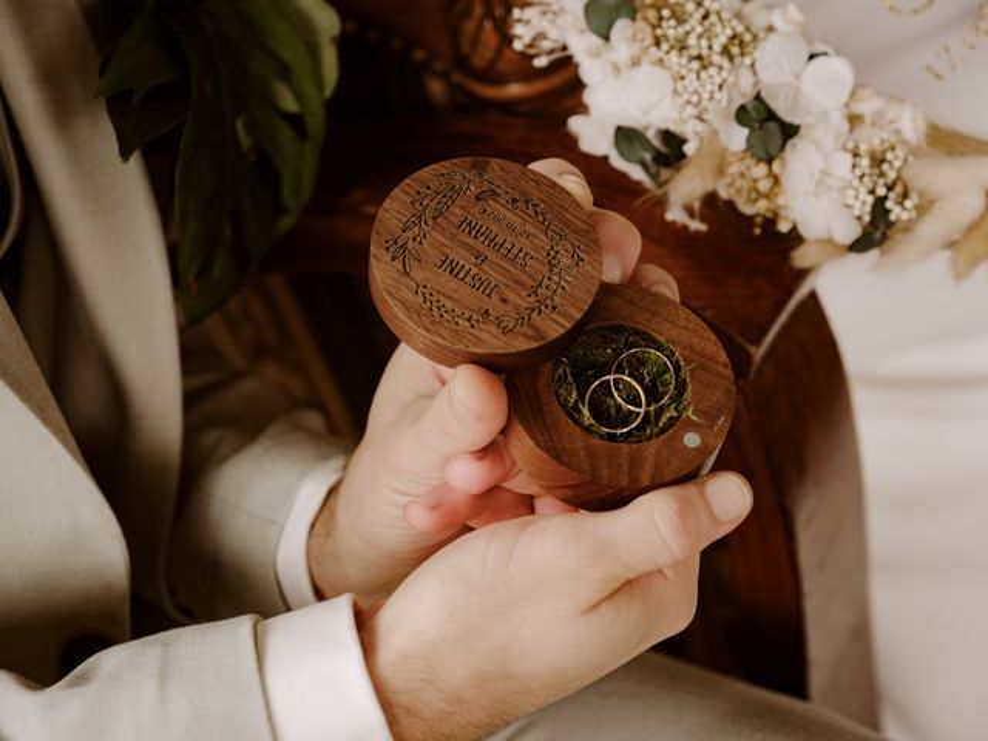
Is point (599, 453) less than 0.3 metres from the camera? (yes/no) no
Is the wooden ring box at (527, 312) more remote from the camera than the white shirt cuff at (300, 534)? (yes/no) no
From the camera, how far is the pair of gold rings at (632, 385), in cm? 41.7 centimetres
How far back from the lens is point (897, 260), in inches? 21.3 inches
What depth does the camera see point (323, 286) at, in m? 0.739 metres
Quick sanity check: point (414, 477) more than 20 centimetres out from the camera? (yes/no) yes
